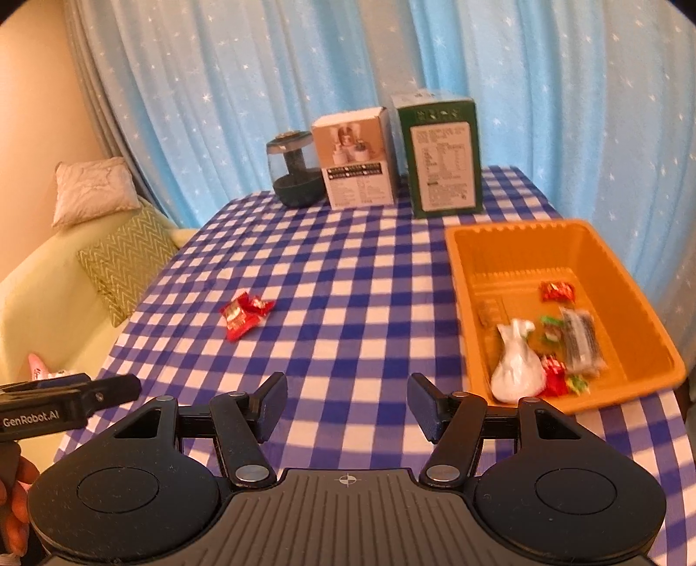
**Question:** Depth of the white pouch at [518, 370] from the viewer?
[1] 67.2 centimetres
[2] 26.2 centimetres
[3] 42.0 centimetres
**Answer:** 2

**Question:** How far does the camera sit from the dark bar at [581, 342]?
[1] 26.9 centimetres
[2] 52.1 centimetres
[3] 195.9 centimetres
[4] 101.0 centimetres
**Answer:** 1

**Question:** Which is farther away in this picture, the point at [376, 435] or the point at [192, 120]?
[1] the point at [192, 120]
[2] the point at [376, 435]
**Answer:** 1

**Question:** closest to cam between the point at [358, 163] and the tray at [461, 305]?
[1] the tray at [461, 305]
[2] the point at [358, 163]
**Answer:** 1

**Question:** How far away from the viewer does the point at [614, 178] sit?
[1] 88.1 centimetres
[2] 37.6 centimetres
[3] 57.6 centimetres
[4] 24.6 centimetres
**Answer:** 3

**Question:** Where along the depth axis is the point at [563, 250], counting from the camera?
[1] 14.2 centimetres
[2] 37.3 centimetres
[3] 60.4 centimetres
[4] 23.0 centimetres
**Answer:** 2

**Question:** Give me the depth of the point at [353, 454].
[1] 55.8 centimetres
[2] 13.5 centimetres
[3] 27.4 centimetres
[4] 6.6 centimetres
**Answer:** 3

